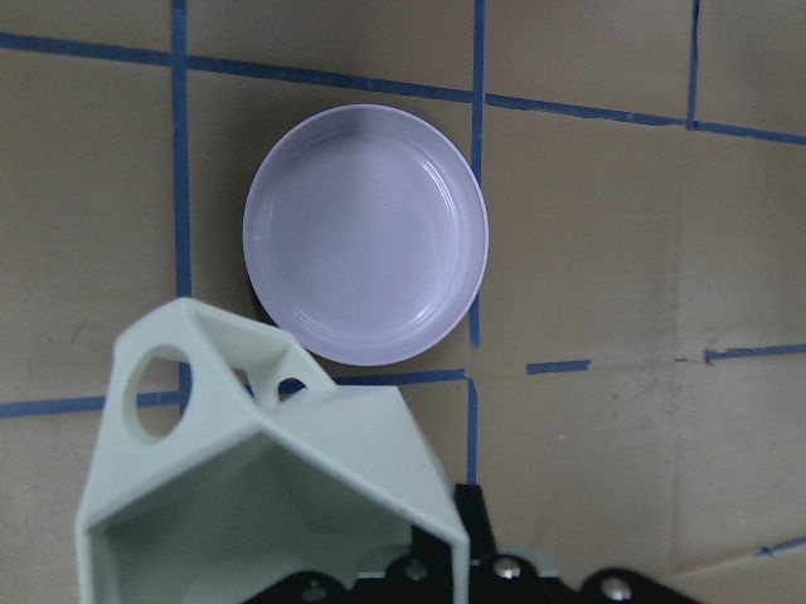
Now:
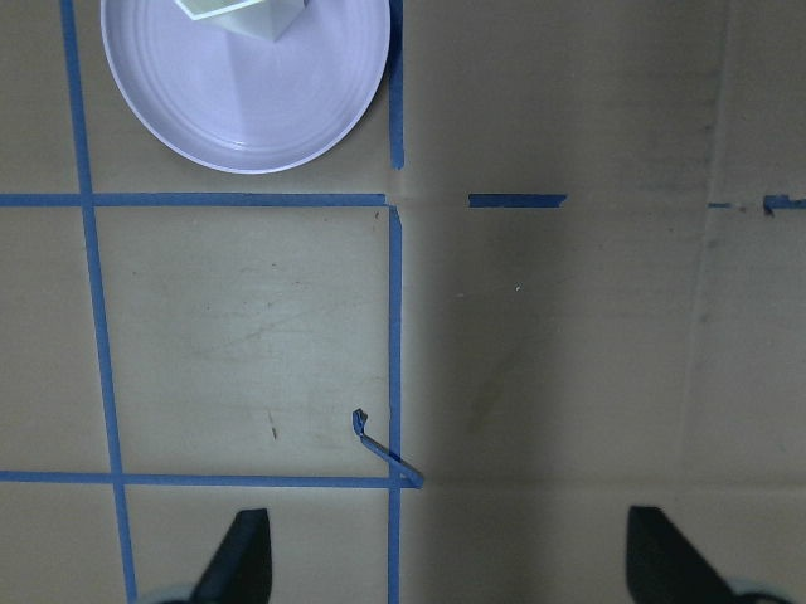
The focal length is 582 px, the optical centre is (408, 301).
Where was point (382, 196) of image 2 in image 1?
[463, 371]
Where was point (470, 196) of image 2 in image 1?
[527, 366]
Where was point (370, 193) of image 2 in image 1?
[456, 369]
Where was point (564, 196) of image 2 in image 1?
[590, 361]
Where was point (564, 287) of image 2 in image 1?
[591, 431]
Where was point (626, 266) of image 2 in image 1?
[630, 409]
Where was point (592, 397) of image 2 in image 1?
[611, 516]
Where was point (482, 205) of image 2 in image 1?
[536, 372]
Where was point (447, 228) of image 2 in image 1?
[511, 393]
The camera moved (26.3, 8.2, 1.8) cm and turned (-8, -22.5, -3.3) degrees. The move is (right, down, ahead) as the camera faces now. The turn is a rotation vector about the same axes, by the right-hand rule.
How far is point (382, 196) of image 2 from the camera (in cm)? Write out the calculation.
Match in image 1: (463, 371)
Lens distortion: small
Without the rotation = (463, 371) rotated by (8, 22.5, 3.3) degrees = (712, 303)
Shift in x = 712 - 382 = 330 px
Pixels from centre = 712 - 408 = 304 px
Depth = (focal length * move right - pixels from centre * move ahead) / shift = (582 * 26.3 - 304 * 1.8) / 330 = (15306.6 - 547.2) / 330 = 14759.4 / 330 = 44.7 cm
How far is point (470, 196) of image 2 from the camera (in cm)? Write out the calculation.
Match in image 1: (527, 366)
Lens distortion: small
Without the rotation = (527, 366) rotated by (8, 22.5, 3.3) degrees = (797, 303)
Shift in x = 797 - 470 = 327 px
Pixels from centre = 797 - 408 = 389 px
Depth = (focal length * move right - pixels from centre * move ahead) / shift = (582 * 26.3 - 389 * 1.8) / 327 = (15306.6 - 700.2) / 327 = 14606.4 / 327 = 44.7 cm
